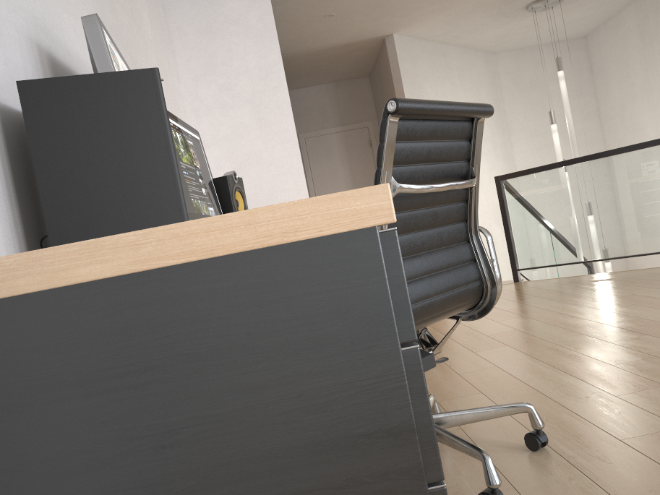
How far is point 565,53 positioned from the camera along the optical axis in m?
8.41

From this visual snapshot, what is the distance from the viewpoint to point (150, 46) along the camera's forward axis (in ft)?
9.63

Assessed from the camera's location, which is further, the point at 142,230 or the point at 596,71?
the point at 596,71

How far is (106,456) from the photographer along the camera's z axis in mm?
652

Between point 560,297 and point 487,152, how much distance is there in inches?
144

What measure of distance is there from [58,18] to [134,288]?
1280 mm

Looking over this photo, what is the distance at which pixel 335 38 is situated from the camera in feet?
21.3

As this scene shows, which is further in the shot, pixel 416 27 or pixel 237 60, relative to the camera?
pixel 416 27

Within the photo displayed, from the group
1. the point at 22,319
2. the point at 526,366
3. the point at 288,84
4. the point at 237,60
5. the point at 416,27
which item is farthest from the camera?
the point at 288,84

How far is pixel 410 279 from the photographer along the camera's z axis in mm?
1610

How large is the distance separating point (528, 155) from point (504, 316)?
4.75 metres

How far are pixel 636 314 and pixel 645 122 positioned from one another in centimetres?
481

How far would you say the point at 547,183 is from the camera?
5.65m

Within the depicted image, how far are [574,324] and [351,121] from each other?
529 centimetres

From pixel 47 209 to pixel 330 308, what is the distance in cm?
68

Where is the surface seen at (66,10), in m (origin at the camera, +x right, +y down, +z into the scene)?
(-0.71, -0.64, 1.74)

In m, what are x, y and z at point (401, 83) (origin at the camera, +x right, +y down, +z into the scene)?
(0.75, -1.71, 6.71)

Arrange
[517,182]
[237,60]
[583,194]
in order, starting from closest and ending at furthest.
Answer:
[237,60], [583,194], [517,182]

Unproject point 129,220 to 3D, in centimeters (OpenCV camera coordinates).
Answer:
(-36, -5, 116)

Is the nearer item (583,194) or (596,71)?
(583,194)

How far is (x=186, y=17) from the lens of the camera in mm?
3640

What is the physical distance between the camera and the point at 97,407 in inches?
25.6

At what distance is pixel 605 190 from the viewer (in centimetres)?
533
